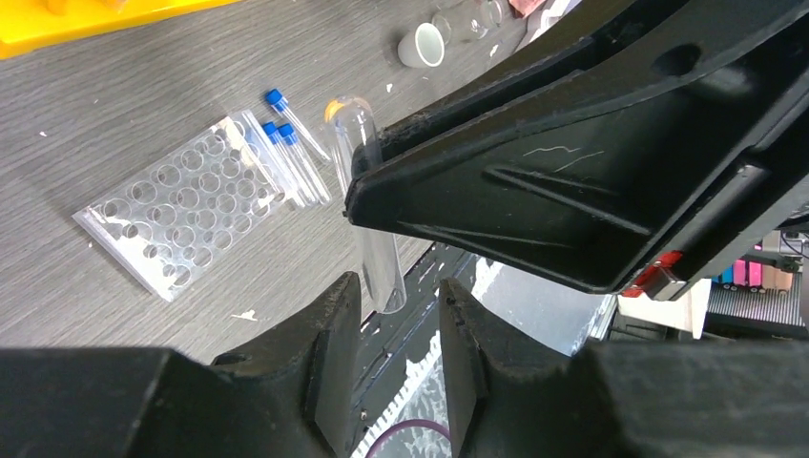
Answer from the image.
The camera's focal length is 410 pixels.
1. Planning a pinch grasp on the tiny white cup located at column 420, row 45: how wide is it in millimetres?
52
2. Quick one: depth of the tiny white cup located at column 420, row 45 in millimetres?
451
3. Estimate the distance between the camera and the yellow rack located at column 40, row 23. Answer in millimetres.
237
